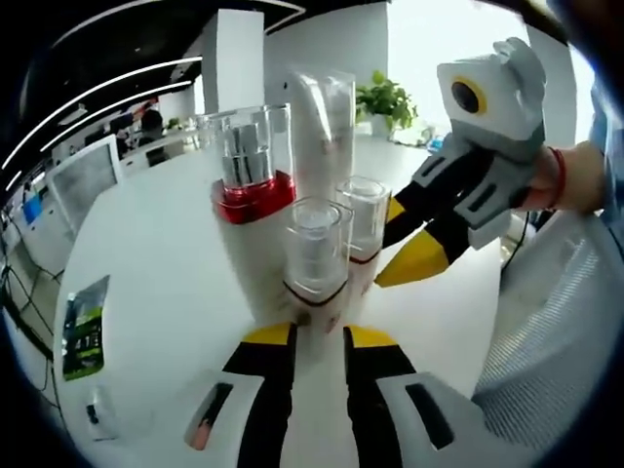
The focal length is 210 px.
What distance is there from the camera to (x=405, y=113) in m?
0.885

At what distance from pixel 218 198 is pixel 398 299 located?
18.1 centimetres

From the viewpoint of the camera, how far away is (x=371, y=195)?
10.7cm

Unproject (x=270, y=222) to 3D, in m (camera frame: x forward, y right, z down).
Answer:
(0.093, -0.021, -0.005)

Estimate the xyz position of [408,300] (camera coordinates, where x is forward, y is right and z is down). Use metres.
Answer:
(0.186, 0.093, 0.067)

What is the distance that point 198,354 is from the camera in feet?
0.443

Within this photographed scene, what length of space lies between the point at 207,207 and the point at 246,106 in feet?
9.224

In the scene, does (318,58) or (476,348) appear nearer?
(476,348)

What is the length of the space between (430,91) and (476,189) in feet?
8.384

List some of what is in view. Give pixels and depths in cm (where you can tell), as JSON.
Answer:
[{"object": "green card", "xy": [83, 332]}, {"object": "red band", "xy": [255, 202]}, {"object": "potted plant", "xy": [391, 98], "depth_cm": 84.5}, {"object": "big white REVITALIFT tube", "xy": [327, 117], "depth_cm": 10.2}, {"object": "white table", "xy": [157, 253], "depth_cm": 23.8}]

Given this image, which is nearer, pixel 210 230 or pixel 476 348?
pixel 476 348

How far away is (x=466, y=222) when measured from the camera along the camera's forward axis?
0.322 ft

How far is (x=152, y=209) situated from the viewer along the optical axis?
0.352 metres

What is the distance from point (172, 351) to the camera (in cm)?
13.1

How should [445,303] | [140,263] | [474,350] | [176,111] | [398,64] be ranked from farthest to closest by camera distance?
1. [176,111]
2. [398,64]
3. [140,263]
4. [445,303]
5. [474,350]

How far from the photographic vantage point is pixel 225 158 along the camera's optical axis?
3.21 inches

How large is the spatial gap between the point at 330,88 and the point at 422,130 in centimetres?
120.7

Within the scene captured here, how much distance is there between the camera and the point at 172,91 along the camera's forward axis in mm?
3183
